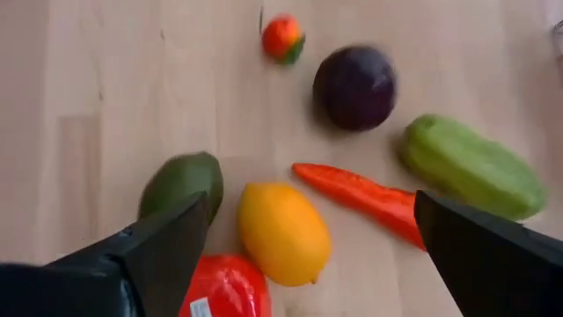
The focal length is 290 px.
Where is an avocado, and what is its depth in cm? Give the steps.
Location: (183, 183)
Opposite edges: (147, 183), (223, 189)
Size in pixels = √((223 − 147)² + (189 − 183)²) = 76 px
True size ≈ 4.9 cm
Depth = focal length × true size ÷ size in pixels = 290 × 4.9 ÷ 76 = 18.7 cm
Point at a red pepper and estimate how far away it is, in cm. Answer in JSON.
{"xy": [227, 289], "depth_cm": 16.8}
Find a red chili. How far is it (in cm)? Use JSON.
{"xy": [361, 198], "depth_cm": 21.4}
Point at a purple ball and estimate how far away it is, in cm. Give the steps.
Location: (354, 86)
Opposite edges: (354, 45), (354, 131)
Size in pixels = 131 − 45 = 86 px
True size ≈ 6.2 cm
Depth = focal length × true size ÷ size in pixels = 290 × 6.2 ÷ 86 = 20.9 cm
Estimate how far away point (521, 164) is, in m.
0.213
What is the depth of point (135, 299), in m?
0.065
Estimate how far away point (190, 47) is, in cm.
24.3
